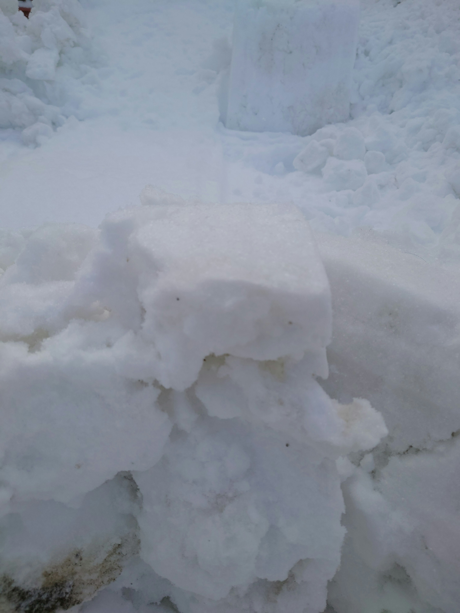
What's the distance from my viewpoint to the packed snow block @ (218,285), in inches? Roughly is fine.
37 inches
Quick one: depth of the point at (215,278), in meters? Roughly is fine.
0.94 meters
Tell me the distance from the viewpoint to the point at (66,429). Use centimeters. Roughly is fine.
107 centimeters
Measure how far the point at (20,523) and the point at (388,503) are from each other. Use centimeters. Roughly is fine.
70 centimeters
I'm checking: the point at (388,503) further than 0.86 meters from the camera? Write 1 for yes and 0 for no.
1
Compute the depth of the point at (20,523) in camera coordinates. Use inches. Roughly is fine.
45 inches
